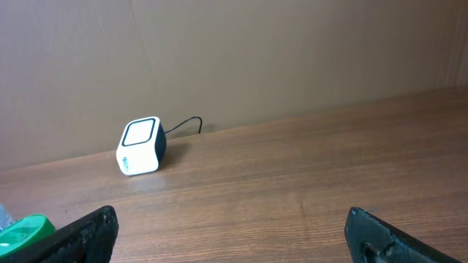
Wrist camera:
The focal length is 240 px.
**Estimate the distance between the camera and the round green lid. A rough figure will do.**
293 mm

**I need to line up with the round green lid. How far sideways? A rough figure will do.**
249 mm left

